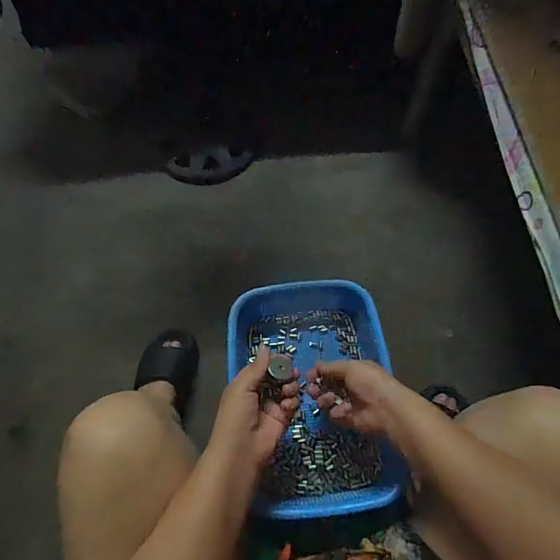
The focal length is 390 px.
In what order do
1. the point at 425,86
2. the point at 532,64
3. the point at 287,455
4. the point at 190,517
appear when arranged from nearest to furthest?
the point at 190,517 → the point at 287,455 → the point at 532,64 → the point at 425,86

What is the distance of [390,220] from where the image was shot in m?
1.008

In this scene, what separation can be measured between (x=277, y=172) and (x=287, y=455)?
756mm

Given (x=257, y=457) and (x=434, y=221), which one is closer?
(x=257, y=457)

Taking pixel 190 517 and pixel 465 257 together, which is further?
pixel 465 257

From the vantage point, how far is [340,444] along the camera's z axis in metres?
0.534

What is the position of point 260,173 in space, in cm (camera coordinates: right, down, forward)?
(-5.3, -29.2, 107.9)

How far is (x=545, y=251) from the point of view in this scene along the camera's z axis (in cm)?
54.8

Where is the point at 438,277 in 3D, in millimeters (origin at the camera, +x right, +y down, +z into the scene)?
(373, -5, 928)

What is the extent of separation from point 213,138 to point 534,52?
743mm

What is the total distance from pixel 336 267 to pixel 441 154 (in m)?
0.368

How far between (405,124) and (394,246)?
299mm

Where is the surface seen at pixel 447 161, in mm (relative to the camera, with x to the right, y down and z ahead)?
(391, -275, 918)

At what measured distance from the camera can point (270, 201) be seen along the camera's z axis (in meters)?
1.075

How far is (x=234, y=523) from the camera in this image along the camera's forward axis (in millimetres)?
356

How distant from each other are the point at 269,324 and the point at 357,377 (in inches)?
7.82

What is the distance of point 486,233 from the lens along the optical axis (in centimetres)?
86.3

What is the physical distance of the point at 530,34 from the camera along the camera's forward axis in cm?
76.1

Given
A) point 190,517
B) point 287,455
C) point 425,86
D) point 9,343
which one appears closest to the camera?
point 190,517

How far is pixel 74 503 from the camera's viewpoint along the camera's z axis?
34.8 centimetres

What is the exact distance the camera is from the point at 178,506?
358mm

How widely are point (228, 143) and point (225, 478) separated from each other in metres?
0.906

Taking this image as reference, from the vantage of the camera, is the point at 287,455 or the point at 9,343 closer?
the point at 287,455
